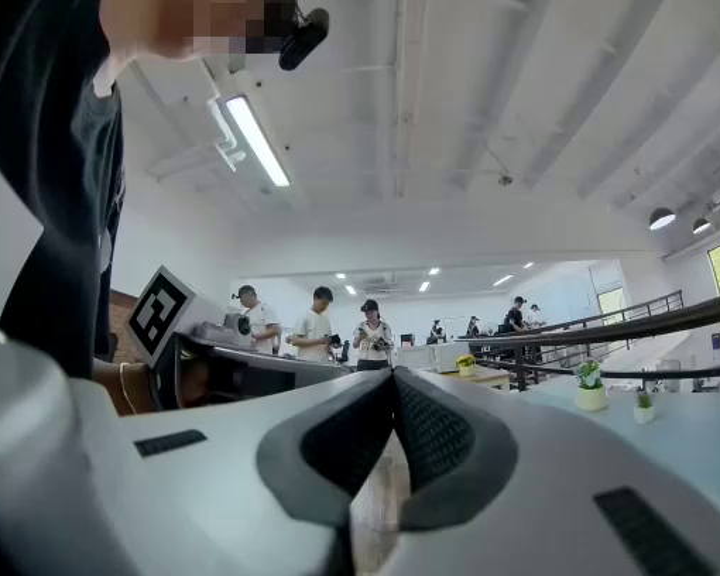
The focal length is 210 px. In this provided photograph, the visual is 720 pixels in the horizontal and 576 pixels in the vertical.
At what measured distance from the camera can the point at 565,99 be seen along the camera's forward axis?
130.6cm

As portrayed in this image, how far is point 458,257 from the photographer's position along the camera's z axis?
2.94 meters

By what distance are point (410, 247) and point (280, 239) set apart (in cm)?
204.6

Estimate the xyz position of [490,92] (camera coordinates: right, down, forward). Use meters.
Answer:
(1.384, -2.173, 1.506)

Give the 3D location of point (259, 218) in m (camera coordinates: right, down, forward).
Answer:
(-1.759, -1.153, 3.448)

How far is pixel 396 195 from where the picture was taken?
316.5cm

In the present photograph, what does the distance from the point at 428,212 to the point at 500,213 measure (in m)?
1.30

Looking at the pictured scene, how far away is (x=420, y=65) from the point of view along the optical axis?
4.075 feet

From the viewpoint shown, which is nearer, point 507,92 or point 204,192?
point 507,92

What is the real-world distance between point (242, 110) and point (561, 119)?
3.86 metres

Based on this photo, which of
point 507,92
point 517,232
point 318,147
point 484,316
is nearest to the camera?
point 507,92

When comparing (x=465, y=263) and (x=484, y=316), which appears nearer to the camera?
(x=465, y=263)

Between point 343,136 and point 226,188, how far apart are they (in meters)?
1.82

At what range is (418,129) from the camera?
83.19 inches

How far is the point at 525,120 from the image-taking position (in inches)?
70.44

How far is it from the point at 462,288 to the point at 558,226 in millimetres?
2899

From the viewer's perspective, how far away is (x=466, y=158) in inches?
99.14

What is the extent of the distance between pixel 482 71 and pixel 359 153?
1.76 m

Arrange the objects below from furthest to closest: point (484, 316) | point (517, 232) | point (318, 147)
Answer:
point (484, 316) > point (517, 232) > point (318, 147)

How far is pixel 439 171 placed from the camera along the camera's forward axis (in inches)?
110.31

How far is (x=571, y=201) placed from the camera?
285.4 centimetres

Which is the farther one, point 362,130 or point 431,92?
point 362,130

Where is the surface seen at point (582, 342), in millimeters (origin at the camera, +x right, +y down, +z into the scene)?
(1106, 320, 734)
